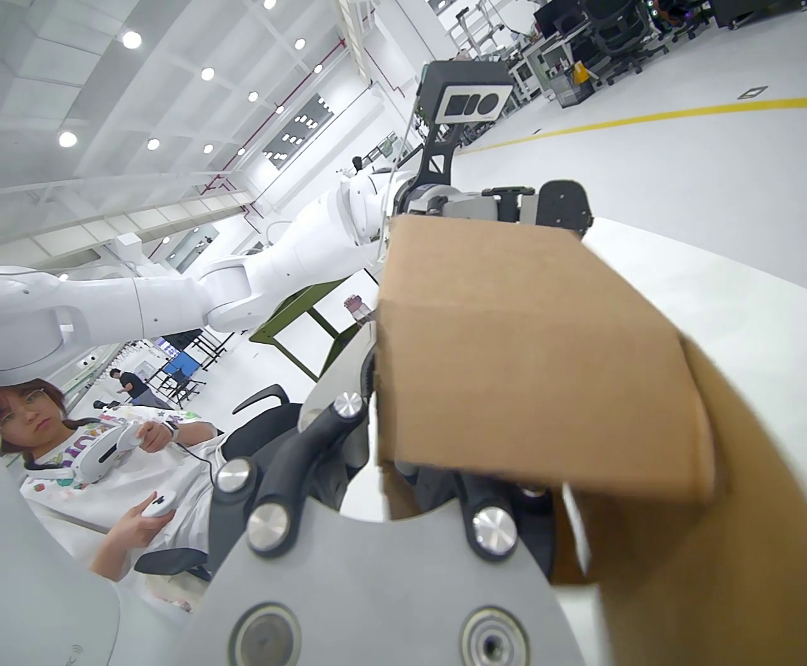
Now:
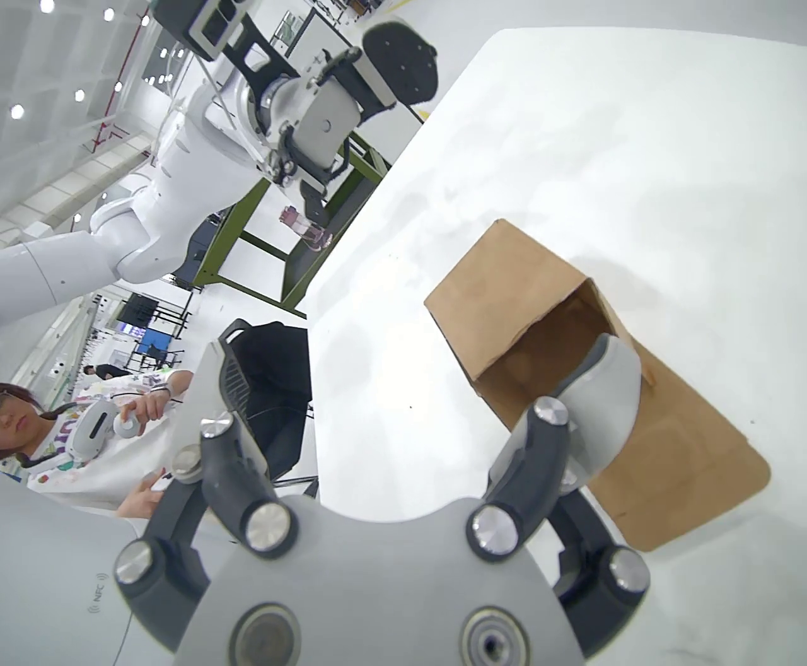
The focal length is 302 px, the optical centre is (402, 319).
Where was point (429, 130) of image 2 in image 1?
hidden
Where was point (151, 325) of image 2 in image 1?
[187, 350]
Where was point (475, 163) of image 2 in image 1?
hidden
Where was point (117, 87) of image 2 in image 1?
[240, 152]
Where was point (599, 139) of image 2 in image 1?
hidden
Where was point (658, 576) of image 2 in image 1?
out of view
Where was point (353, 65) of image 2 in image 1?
moved
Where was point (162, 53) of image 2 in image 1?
[285, 137]
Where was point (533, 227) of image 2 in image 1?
hidden
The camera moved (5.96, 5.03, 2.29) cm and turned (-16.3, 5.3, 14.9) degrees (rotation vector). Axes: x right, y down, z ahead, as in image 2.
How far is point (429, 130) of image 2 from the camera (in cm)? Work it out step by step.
In image 1: hidden, so can't triangulate
Depth ≈ 48.9 cm
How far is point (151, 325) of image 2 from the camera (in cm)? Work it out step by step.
In image 1: (187, 350)
Lens distortion: too large to triangulate
Depth ≈ 484.7 cm
